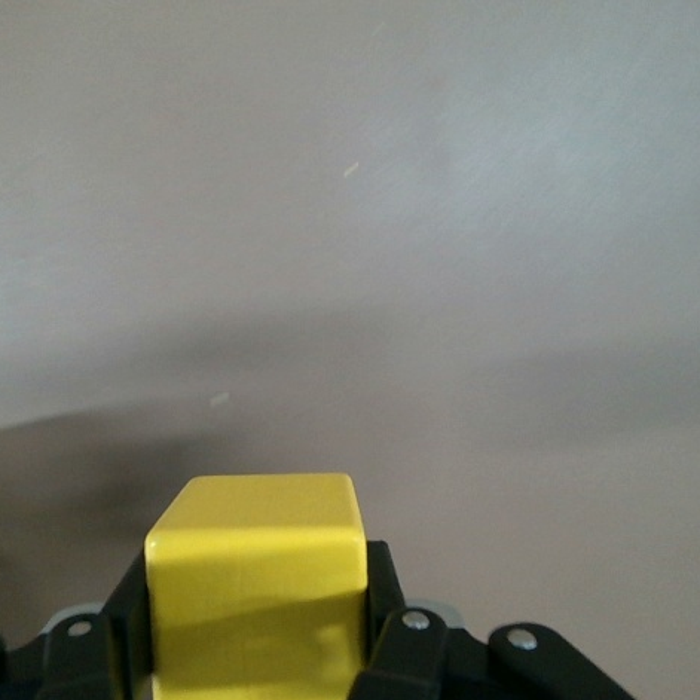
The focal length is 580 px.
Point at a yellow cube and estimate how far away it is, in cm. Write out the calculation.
Location: (257, 565)
Edges: (150, 593), (363, 593)
Apparent size = 363 - 150 = 213 px
Physical size ~ 4.7 cm
Distance = focal length * physical size / apparent size = 580 * 4.7 / 213 = 12.8 cm
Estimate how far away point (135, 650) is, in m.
0.122
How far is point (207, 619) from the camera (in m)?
0.127
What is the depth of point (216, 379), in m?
0.342
